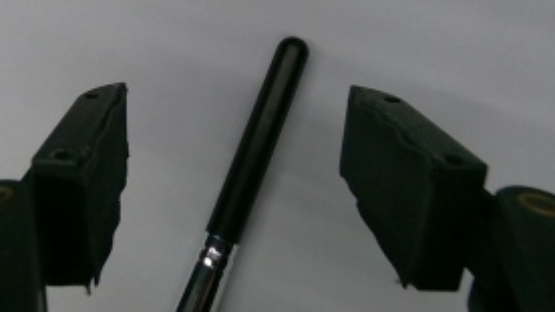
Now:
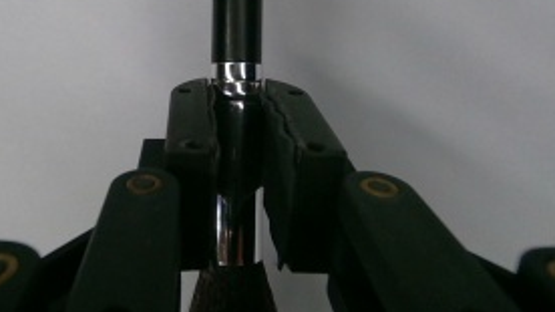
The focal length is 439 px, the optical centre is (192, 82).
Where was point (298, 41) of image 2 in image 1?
[163, 183]
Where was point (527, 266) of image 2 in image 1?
on the gripper
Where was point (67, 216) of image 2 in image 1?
out of view
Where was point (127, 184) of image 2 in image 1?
on the gripper
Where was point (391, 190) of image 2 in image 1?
on the gripper
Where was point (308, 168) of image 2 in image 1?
on the gripper
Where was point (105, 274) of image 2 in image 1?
on the gripper
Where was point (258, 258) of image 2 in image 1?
out of view
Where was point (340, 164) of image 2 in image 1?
on the gripper
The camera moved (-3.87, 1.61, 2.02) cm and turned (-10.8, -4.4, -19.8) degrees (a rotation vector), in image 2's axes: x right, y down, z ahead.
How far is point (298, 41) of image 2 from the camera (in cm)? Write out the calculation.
Same point in image 1: (163, 183)
Lens distortion: small
With the camera's turn undone = (163, 183) rotated by (10.8, 4.4, 19.8) degrees = (179, 90)
Shift in x = 179 − 298 = -119 px
Pixels from centre = 179 − 192 = -13 px
Depth = (focal length × move right − pixels from centre × move ahead) / shift = (439 × (-3.87) − (-13) × 2.02) / (-119) = (-1698.93 − (-26.26)) / (-119) = -1672.67 / (-119) = 14.1 cm
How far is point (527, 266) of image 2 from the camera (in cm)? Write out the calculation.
Same point in image 1: it moves with the camera, so can't triangulate
Depth by eye ≈ 5.5 cm
